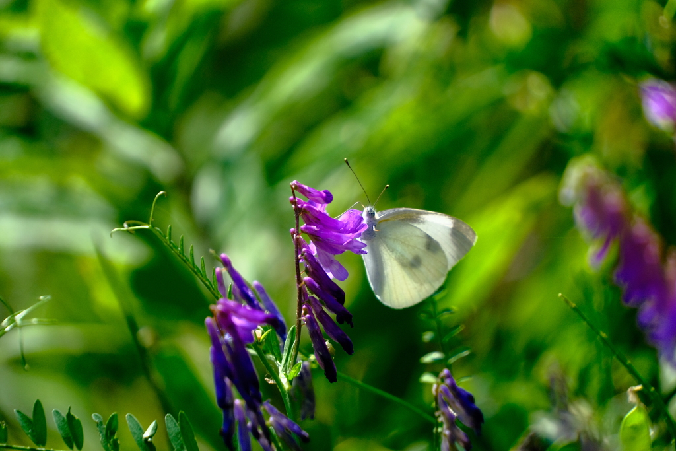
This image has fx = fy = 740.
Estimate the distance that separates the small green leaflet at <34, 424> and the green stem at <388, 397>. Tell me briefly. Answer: Somewhere around 80 mm.
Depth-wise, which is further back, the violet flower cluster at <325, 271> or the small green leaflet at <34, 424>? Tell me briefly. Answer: The violet flower cluster is deeper.
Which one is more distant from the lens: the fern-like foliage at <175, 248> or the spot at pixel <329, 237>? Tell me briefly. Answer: The spot at pixel <329, 237> is the more distant one.
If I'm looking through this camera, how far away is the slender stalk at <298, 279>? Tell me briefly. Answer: 166 mm, roughly.
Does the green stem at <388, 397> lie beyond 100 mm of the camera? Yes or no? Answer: yes
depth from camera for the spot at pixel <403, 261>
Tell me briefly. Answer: I'd estimate 233 mm.
